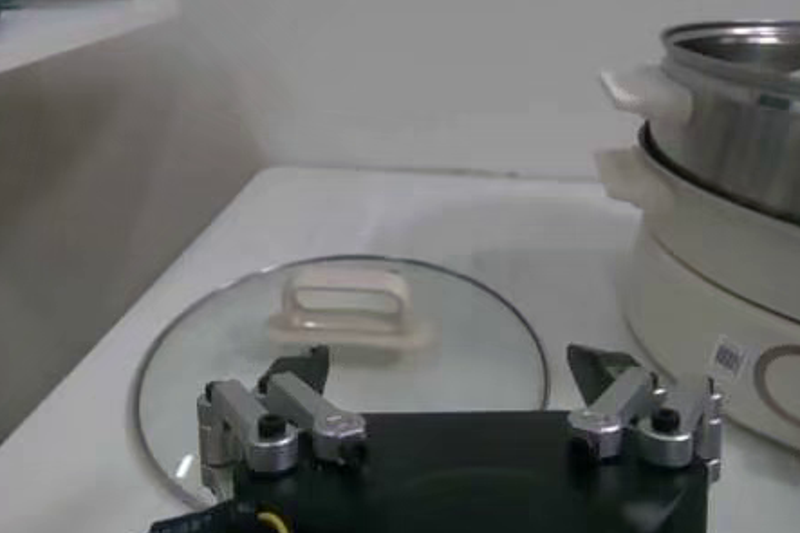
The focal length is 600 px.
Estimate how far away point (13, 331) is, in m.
0.936
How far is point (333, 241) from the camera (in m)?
0.589
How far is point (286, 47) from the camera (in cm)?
71.2
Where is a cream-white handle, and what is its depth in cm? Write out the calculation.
Position in the image: (643, 93)
Edge pixels: (606, 89), (691, 95)
Apparent size = √((691 − 606)² + (95 − 89)²) = 85 px
Actual size ≈ 5.0 cm
Distance = focal length × actual size / apparent size = 600 × 5.0 / 85 = 35.3 cm
